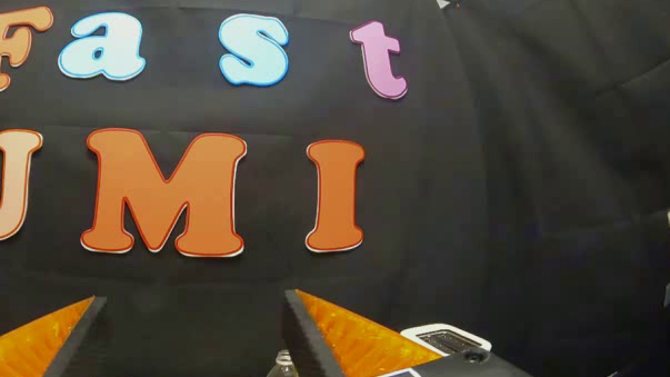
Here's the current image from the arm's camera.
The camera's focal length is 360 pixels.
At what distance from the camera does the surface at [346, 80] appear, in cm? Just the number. 95
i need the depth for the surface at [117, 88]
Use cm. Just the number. 69
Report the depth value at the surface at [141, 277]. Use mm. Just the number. 672
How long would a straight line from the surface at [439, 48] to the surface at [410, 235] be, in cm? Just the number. 72
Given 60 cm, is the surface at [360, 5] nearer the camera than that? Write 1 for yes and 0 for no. 0
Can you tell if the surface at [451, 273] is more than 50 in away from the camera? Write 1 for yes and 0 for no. 0
